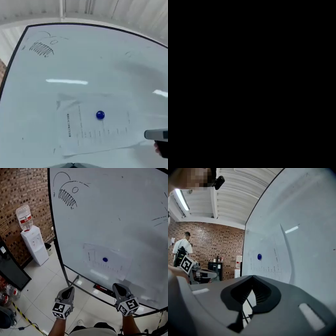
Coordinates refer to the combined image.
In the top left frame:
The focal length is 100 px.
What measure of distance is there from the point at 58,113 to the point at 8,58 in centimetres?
200.5

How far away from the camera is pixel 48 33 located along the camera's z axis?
0.48 meters

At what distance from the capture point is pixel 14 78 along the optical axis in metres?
0.35

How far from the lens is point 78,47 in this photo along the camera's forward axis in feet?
1.46

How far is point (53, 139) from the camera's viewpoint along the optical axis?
0.26 metres

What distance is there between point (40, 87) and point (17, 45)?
0.30m

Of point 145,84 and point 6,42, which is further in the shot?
point 6,42

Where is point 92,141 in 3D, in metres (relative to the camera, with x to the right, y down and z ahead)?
(0.034, 0.186, 0.276)

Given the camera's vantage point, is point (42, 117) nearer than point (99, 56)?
Yes

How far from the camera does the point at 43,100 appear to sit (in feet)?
1.05

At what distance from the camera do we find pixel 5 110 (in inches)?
11.17

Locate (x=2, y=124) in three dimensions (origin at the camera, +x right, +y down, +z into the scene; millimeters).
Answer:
(-302, 133, 257)

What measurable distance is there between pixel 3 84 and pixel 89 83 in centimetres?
36.1

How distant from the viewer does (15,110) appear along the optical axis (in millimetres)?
289

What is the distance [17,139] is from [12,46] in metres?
2.21

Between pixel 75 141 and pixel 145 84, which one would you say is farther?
pixel 145 84

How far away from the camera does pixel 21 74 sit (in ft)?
1.18
